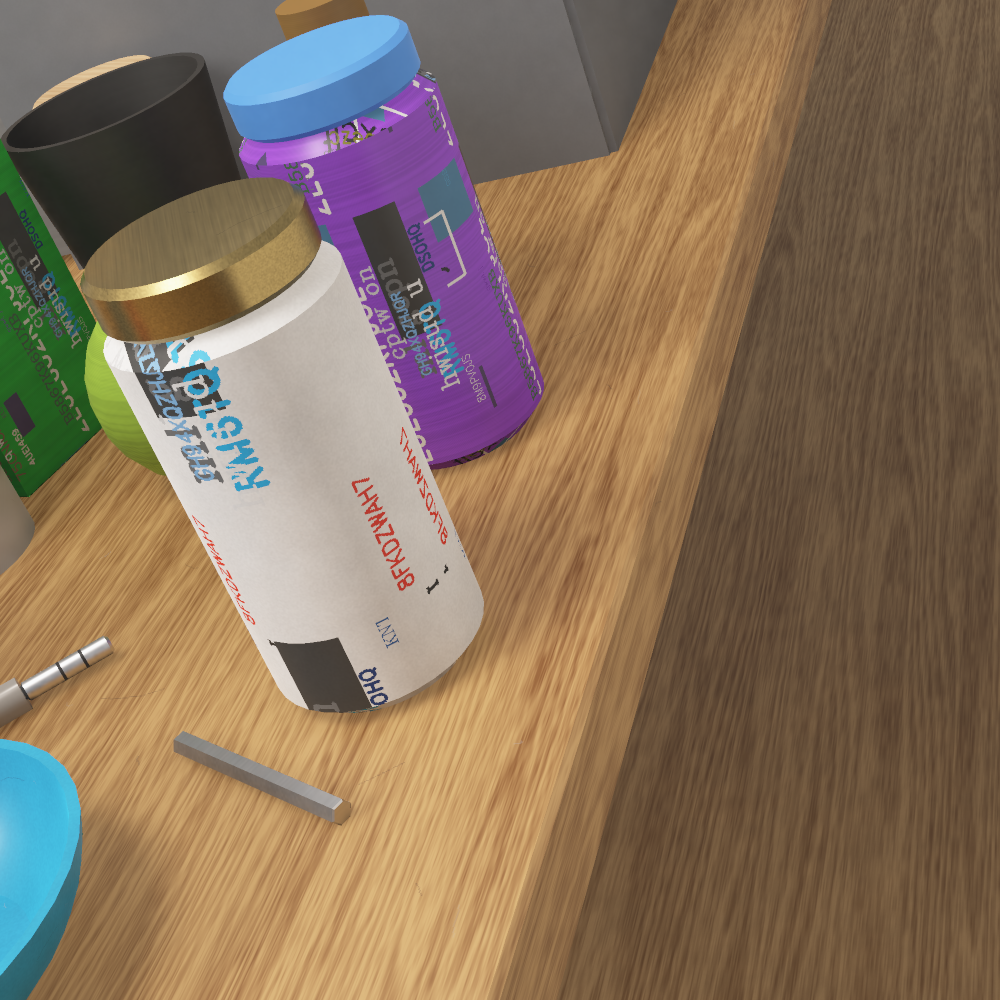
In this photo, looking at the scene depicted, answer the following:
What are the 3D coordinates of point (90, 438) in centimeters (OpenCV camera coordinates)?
(-16.5, -2.5, 63.0)

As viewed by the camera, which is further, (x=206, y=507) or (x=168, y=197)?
(x=168, y=197)

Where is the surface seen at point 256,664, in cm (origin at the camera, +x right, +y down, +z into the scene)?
(-7.2, 4.9, 46.3)

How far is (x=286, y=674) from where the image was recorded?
0.422 m

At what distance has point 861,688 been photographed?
146.1cm

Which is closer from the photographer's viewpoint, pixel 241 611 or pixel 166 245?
pixel 166 245

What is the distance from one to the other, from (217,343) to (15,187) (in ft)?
0.902

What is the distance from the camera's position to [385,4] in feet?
2.239

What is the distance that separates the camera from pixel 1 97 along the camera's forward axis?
0.755 meters

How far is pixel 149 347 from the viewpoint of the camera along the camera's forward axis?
0.368m

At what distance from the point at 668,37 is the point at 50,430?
1.276 ft

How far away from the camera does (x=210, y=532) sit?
0.397 metres

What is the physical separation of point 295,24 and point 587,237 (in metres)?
0.160

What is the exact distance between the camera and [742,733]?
1463 millimetres

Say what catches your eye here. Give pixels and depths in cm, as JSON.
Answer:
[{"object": "jar", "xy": [396, 223], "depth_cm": 46.9}]

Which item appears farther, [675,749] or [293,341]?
[675,749]

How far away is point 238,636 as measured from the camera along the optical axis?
0.479 m

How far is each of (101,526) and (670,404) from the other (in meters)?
0.212
